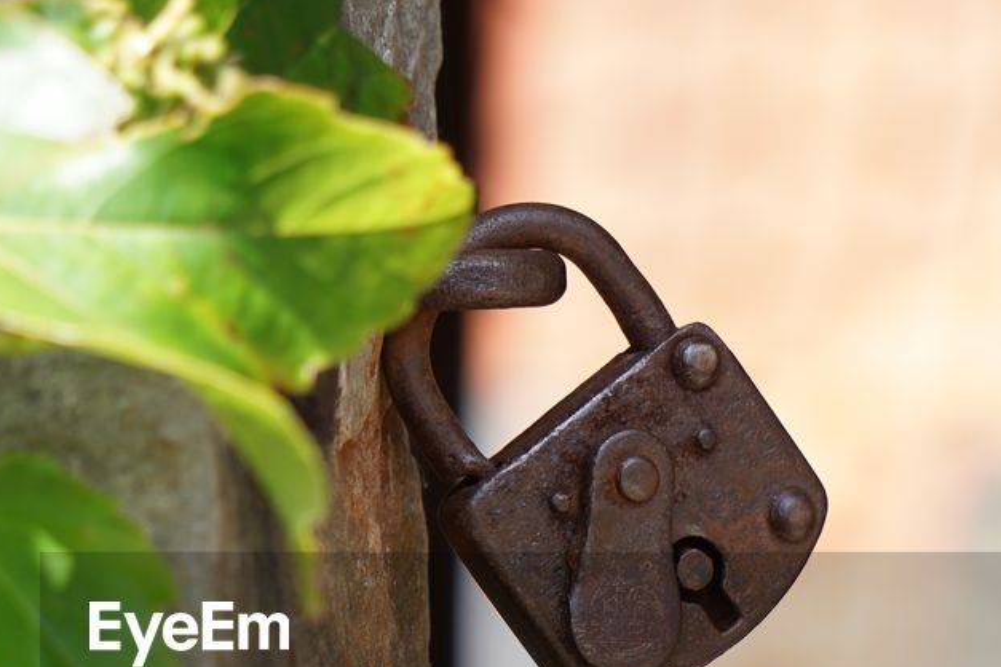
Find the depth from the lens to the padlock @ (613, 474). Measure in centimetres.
Its depth is about 68.4 centimetres.
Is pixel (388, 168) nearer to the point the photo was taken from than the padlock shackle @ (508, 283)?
Yes.
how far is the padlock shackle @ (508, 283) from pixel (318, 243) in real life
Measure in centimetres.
Roughly 16.4 centimetres in a straight line.
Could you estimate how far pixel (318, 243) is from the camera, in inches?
It's roughly 19.7 inches from the lens.
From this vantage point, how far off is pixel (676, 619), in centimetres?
Around 68.7 centimetres.
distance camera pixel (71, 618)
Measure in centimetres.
It's roughly 51.6 centimetres from the lens.
